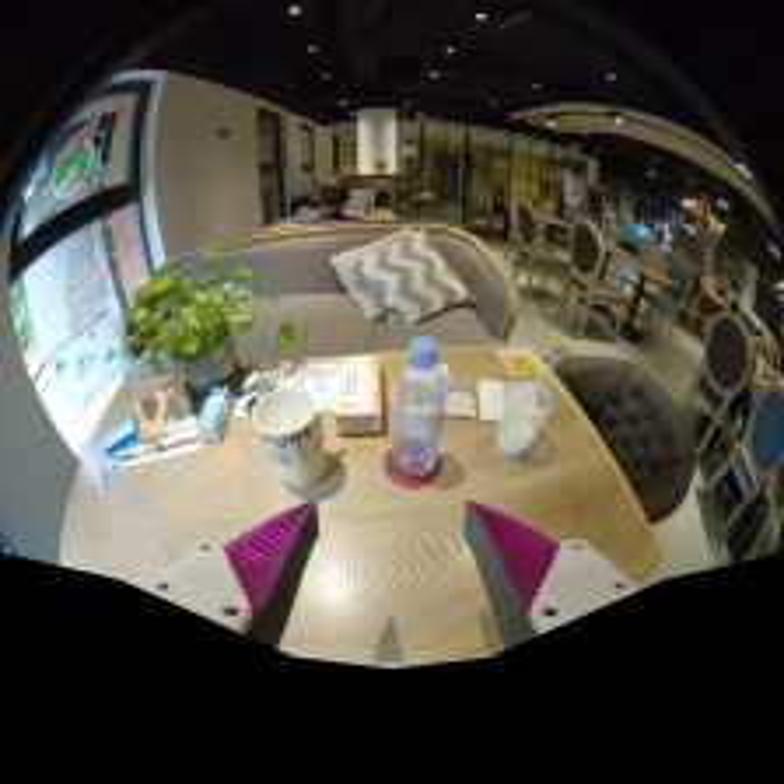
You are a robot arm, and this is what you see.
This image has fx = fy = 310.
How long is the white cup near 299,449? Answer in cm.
Best guess, 14.1 cm.
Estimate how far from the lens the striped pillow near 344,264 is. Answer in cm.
133.0 cm or so.
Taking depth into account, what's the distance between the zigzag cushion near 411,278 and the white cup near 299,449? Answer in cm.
They're about 103.7 cm apart.
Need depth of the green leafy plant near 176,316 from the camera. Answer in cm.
Approximately 46.2 cm.
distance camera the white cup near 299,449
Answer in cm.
Around 37.3 cm.
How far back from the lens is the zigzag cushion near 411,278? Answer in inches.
The camera is 48.5 in from the zigzag cushion near 411,278.
